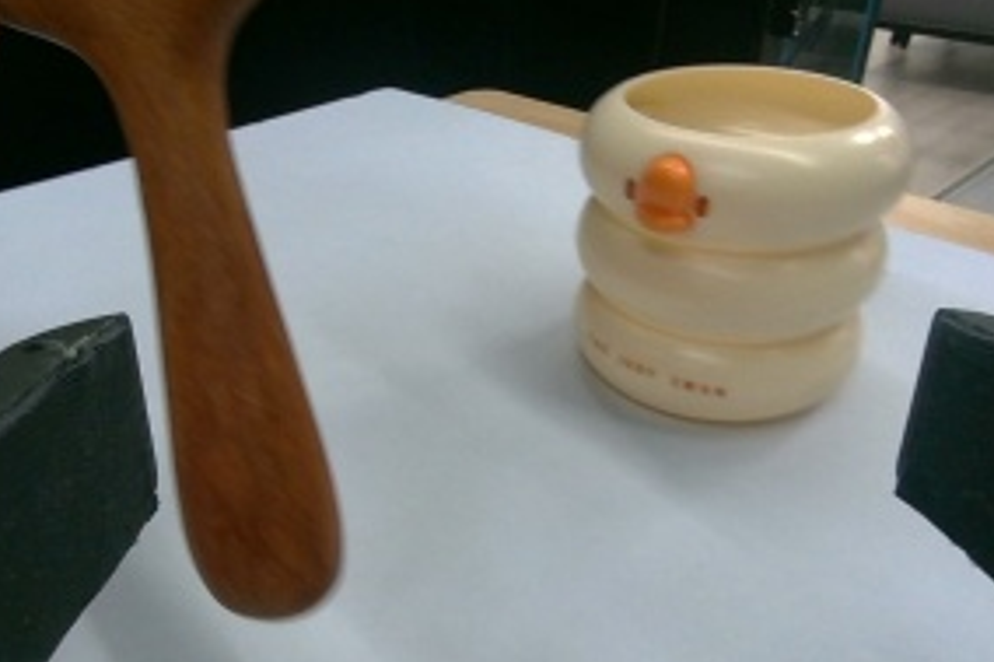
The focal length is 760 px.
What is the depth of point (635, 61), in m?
1.344
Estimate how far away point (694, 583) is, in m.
0.210
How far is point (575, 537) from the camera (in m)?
0.225
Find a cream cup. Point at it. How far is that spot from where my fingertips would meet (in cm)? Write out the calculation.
Where the fingertips would meet: at (531, 397), depth ~ 11.2 cm
Cream cup: at (747, 159), depth ~ 21.0 cm
Forward = object depth - fingertip depth = 21.0 - 11.2 = 9.8 cm
Right of the fingertips ~ 6.8 cm
Down from the fingertips ~ -6.0 cm
Straight-line distance = sqrt(forward**2 + right**2 + down**2) = sqrt(9.8**2 + 6.8**2 + (-6.0)**2) = 13.4 cm
